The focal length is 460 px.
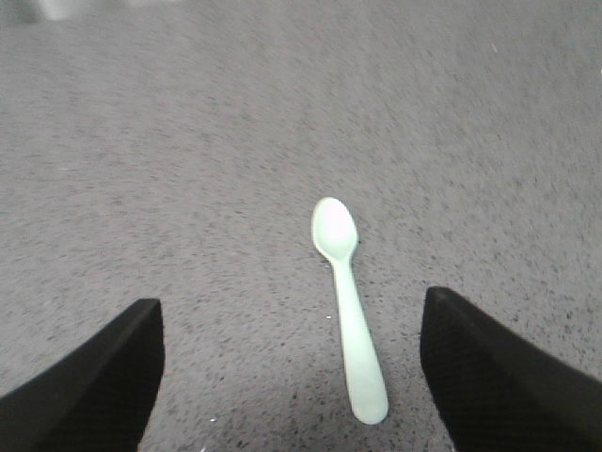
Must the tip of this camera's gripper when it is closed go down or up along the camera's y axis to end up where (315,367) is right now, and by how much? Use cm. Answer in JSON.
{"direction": "down", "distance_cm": 7.6}

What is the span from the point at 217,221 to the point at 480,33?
0.35 meters

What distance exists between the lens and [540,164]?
388mm

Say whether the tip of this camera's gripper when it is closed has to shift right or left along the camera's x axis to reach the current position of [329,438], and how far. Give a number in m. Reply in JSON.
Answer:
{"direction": "right", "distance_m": 0.024}

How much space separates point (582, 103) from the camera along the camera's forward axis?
426mm

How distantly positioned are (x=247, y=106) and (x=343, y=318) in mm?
243

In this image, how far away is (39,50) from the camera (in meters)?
0.56

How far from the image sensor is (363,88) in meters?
0.47

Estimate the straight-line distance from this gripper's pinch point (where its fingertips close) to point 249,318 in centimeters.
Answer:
21.6

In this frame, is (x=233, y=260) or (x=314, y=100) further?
(x=314, y=100)

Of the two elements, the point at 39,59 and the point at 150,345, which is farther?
the point at 39,59

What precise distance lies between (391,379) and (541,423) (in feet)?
0.80

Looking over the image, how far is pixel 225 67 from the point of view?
50.7 centimetres

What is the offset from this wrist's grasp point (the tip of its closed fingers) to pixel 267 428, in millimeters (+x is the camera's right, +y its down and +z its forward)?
(-14, 106, 165)

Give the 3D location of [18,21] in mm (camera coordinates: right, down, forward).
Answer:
(-361, -246, 620)

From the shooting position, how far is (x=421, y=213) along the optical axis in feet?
1.21

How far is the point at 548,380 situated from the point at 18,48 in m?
0.65

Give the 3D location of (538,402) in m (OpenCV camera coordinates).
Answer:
(0.037, 0.029, 0.070)

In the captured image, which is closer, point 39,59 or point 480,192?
point 480,192

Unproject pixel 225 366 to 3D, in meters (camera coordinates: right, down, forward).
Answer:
(-0.043, 0.107, 0.310)

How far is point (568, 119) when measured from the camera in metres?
0.42

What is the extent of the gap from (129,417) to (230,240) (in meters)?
0.28

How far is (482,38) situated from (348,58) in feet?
0.47

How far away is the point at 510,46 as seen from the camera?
0.48 metres

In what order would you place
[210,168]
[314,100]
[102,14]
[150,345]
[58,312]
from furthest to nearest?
[102,14], [314,100], [210,168], [58,312], [150,345]

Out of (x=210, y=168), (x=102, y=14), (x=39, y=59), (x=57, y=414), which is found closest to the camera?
(x=57, y=414)

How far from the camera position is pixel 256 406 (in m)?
0.29
